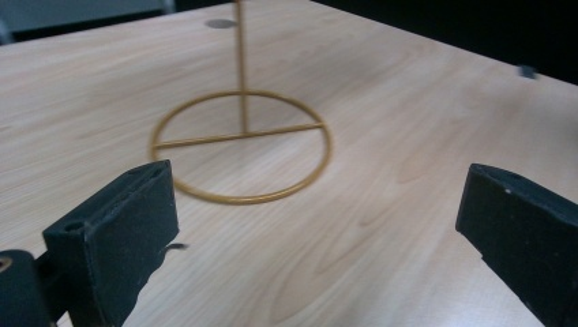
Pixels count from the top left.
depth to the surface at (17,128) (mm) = 257
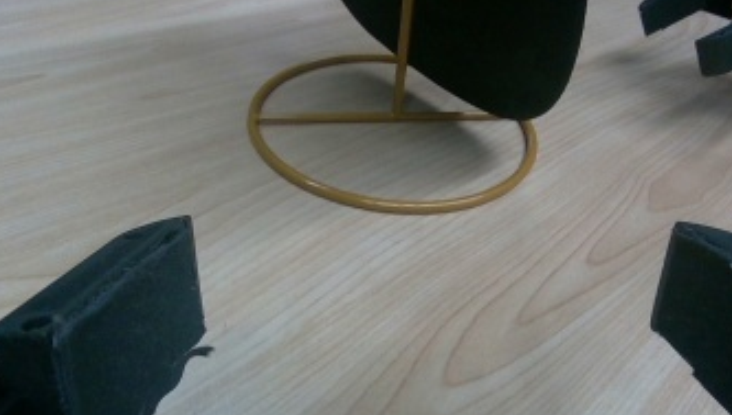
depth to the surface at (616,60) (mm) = 368
